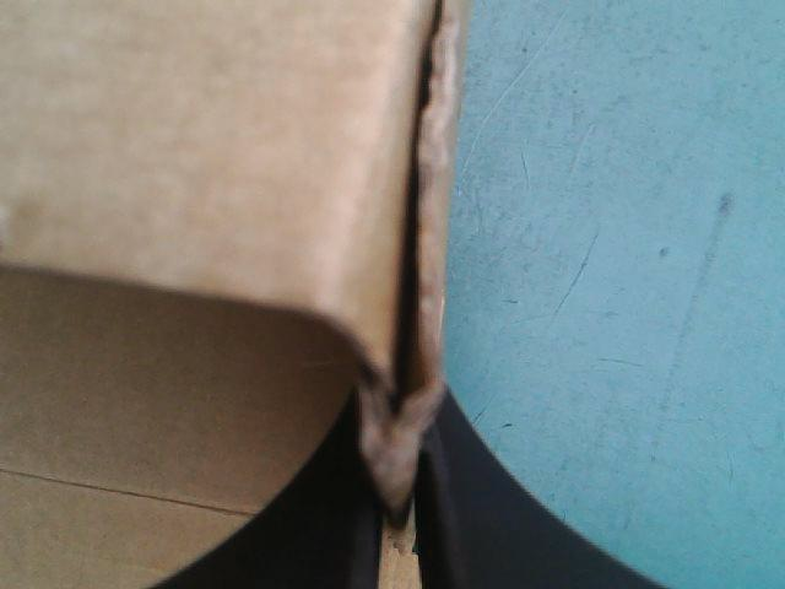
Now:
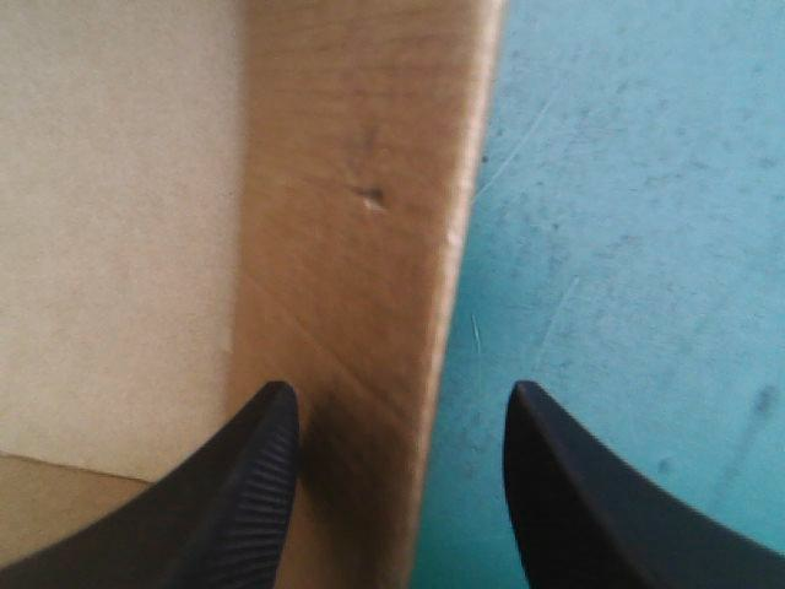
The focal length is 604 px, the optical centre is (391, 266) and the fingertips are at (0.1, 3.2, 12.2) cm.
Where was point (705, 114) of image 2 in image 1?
[662, 19]
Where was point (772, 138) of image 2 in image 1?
[705, 33]
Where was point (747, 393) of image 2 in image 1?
[712, 199]
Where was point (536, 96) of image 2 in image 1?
[556, 10]
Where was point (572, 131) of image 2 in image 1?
[580, 31]
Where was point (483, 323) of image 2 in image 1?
[531, 159]
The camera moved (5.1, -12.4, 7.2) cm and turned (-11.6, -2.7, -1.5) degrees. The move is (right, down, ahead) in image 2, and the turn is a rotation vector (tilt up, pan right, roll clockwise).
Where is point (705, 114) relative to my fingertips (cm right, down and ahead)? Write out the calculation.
Same point in image 1: (662, 19)
Lens distortion: small
Corrected for the turn = (662, 19) rotated by (11.6, 2.7, 1.5) degrees = (740, -139)
Parallax in y = -139 - 114 = -253 px
Pixels from centre = -139 - 266 = -405 px
Depth = (focal length · move down - pixels from centre · move ahead) / parallax = (604 · (-12.4) - (-405) · 7.2) / (-253) = (-7489.6 - (-2916)) / (-253) = -4573.6 / (-253) = 18.1 cm
Right of the camera = (x - centre x) · depth / focal length = (705 - 391) · 18.1 / 604 = 9.4 cm
Down from the camera = (y - centre y) · depth / focal length = (114 - 266) · 18.1 / 604 = -4.6 cm
Offset = (right, down, depth) - fingertips = (9.4, -4.6, 18.1) - (0.1, 3.2, 12.2) = (9.3, -7.8, 5.9) cm
Between the fingers? no
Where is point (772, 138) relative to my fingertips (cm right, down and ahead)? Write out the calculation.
Same point in image 1: (705, 33)
Lens distortion: small
Corrected for the turn = (705, 33) rotated by (11.6, 2.7, 1.5) degrees = (788, -121)
Parallax in y = -121 - 138 = -259 px
Pixels from centre = -121 - 266 = -387 px
Depth = (focal length · move down - pixels from centre · move ahead) / parallax = (604 · (-12.4) - (-387) · 7.2) / (-259) = (-7489.6 - (-2786.4)) / (-259) = -4703.2 / (-259) = 18.2 cm
Right of the camera = (x - centre x) · depth / focal length = (772 - 391) · 18.2 / 604 = 11.5 cm
Down from the camera = (y - centre y) · depth / focal length = (138 - 266) · 18.2 / 604 = -3.9 cm
Offset = (right, down, depth) - fingertips = (11.5, -3.9, 18.2) - (0.1, 3.2, 12.2) = (11.4, -7.1, 6.0) cm
Between the fingers? no
